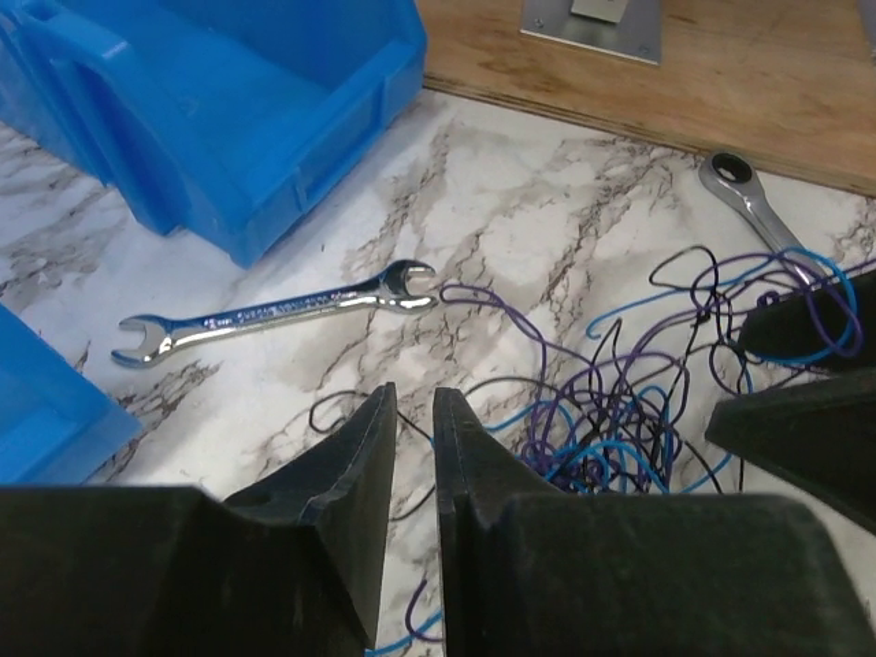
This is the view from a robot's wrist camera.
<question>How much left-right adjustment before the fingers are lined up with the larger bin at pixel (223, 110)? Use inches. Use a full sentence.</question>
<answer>The left/right gap between the gripper fingers and the larger bin at pixel (223, 110) measures 4.7 in left.</answer>
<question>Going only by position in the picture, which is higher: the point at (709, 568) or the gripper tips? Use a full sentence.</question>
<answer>The gripper tips are higher in the picture.</answer>
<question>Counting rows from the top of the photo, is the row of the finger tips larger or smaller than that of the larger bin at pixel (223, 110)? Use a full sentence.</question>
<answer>The row number is larger for the finger tips.</answer>
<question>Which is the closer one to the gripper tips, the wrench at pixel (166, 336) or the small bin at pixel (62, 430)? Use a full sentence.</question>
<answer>Weighing the wrench at pixel (166, 336) against the small bin at pixel (62, 430), the one closer to the hand is the small bin.</answer>
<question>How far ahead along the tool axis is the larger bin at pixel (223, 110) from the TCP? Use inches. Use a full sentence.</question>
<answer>Depth-wise, along the approach, the larger bin at pixel (223, 110) lies in front of the fingers by 8.5 in.</answer>
